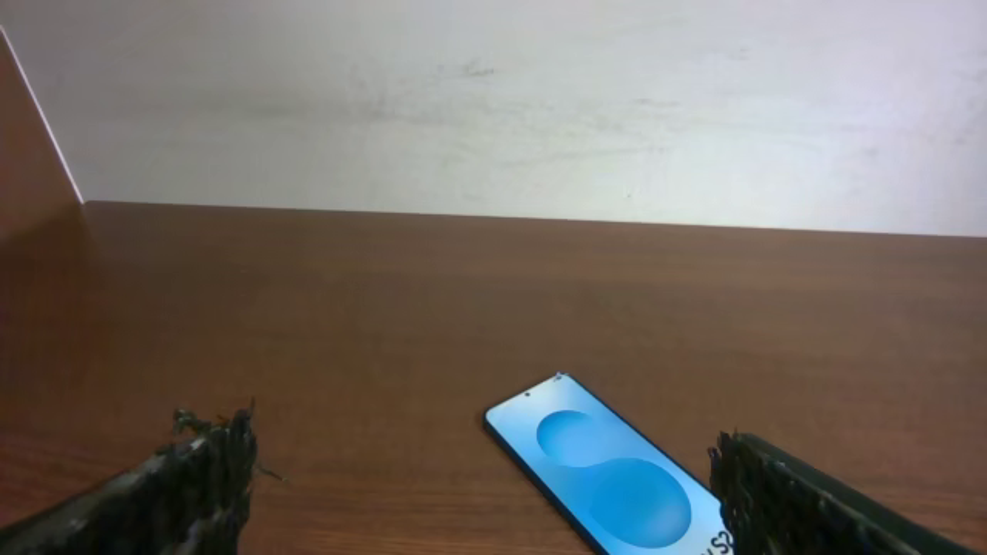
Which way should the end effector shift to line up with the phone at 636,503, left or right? Right.
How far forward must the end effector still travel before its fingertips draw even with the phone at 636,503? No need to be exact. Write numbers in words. Twelve centimetres.
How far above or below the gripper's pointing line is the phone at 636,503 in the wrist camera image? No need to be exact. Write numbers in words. Down: sixteen centimetres.
